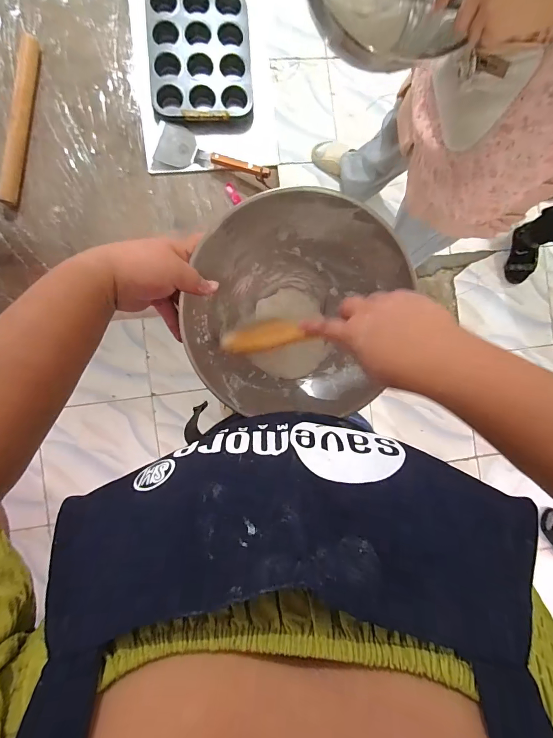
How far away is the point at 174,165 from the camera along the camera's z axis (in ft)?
2.131

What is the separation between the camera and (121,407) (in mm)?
1192

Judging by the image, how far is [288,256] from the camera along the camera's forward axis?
425 mm

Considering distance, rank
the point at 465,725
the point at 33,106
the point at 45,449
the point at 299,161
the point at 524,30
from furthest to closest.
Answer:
1. the point at 299,161
2. the point at 45,449
3. the point at 33,106
4. the point at 524,30
5. the point at 465,725

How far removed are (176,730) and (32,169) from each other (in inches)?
31.99

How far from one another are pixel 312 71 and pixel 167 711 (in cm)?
173.2

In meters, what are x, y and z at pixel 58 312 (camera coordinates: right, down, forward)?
(-0.168, -0.043, 0.271)

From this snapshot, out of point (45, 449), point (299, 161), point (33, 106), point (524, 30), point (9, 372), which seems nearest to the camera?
point (9, 372)

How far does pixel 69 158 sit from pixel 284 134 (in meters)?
0.914

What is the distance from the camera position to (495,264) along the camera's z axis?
1349 millimetres

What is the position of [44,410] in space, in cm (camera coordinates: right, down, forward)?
(-19.6, 3.5, 29.6)

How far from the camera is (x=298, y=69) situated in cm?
131.7

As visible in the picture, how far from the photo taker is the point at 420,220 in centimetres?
75.7

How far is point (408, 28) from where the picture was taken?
53.0 cm

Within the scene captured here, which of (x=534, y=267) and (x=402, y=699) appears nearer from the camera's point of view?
(x=402, y=699)

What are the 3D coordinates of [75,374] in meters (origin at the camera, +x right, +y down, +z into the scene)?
(-0.178, 0.005, 0.311)

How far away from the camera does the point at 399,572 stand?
162 mm

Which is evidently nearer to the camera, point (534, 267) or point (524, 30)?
point (524, 30)

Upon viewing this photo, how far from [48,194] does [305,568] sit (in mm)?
763

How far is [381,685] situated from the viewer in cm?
14.0

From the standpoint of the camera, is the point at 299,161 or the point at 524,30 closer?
the point at 524,30

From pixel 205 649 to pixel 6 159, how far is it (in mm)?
814

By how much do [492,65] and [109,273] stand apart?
0.576 meters
